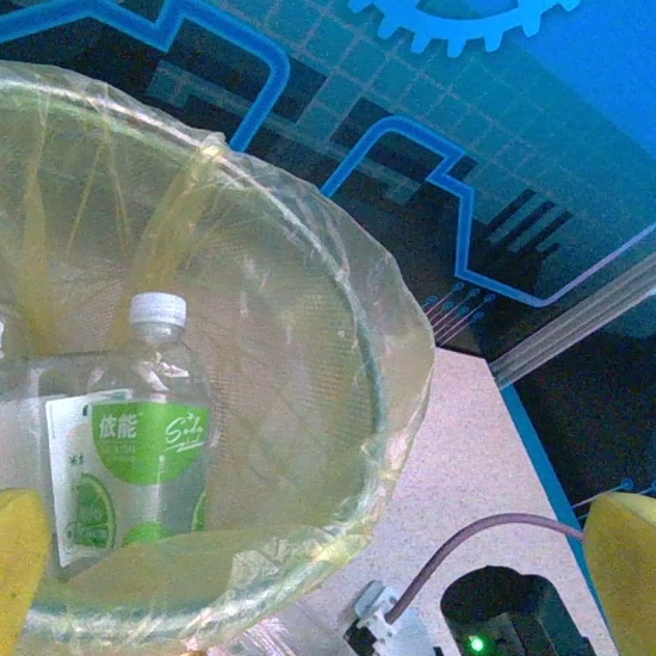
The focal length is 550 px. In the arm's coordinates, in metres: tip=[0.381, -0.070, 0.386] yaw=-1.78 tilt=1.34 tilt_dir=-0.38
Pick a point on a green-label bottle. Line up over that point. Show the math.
Green-label bottle: pixel (139, 454)
Spot straight below the gripper: (114, 649)
Gap right in the picture ≈ 0.012 m
Gap up in the picture ≈ 0.105 m
Picture right, in the arm's axes = (cos(yaw), sin(yaw)) = (cos(-1.78), sin(-1.78)) = (-0.208, -0.978)
Picture up, in the arm's axes = (-sin(yaw), cos(yaw)) = (0.978, -0.208)
Move = gap right × picture right + gap up × picture up = 0.012 × (-0.208, -0.978) + 0.105 × (0.978, -0.208) = (0.100, -0.034) m
New position = tip + move = (0.381, -0.070) + (0.100, -0.034) = (0.481, -0.104) m
Distance to move = √(0.100² + (-0.034)²) = 0.106 m
Lined up before the move (within 0.02 m)? 0.106 ≥ 0.02, so no
